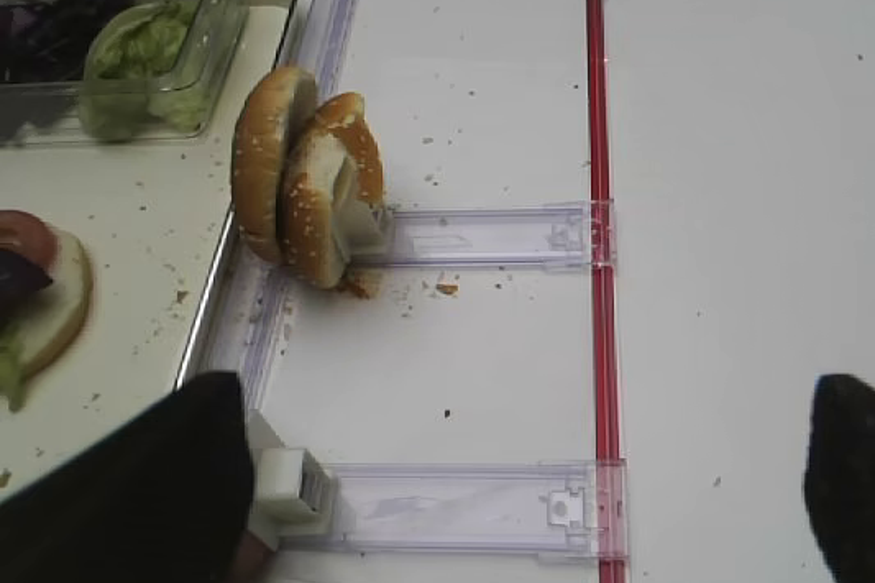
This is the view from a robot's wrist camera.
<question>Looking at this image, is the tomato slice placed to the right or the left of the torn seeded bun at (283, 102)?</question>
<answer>left</answer>
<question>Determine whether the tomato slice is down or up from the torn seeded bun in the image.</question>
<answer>down</answer>
